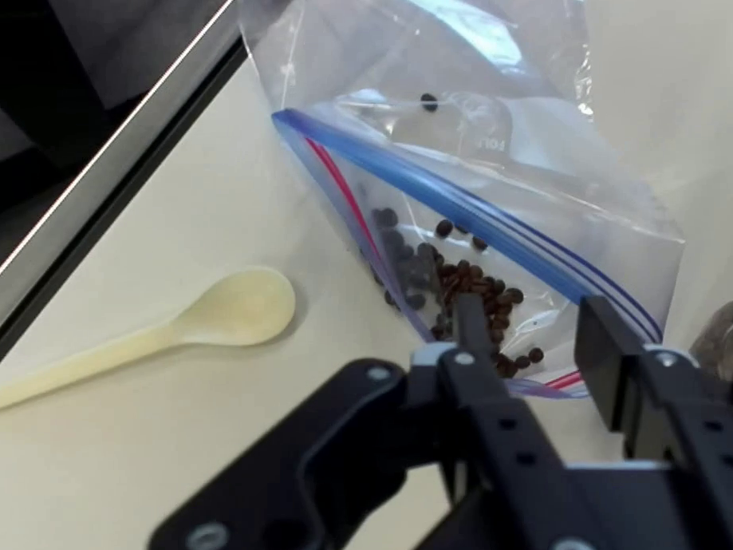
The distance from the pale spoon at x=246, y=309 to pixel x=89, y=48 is 44.7 in.
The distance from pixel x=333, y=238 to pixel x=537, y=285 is 4.7 in.
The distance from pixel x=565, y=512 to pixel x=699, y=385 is 2.3 in.
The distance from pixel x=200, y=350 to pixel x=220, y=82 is 5.7 in.
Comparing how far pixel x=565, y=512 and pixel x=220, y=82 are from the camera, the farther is pixel x=220, y=82.
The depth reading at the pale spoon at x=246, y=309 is 11.3 in.
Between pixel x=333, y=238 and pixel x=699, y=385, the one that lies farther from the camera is pixel x=333, y=238.
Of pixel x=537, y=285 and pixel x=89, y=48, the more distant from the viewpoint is pixel x=89, y=48.
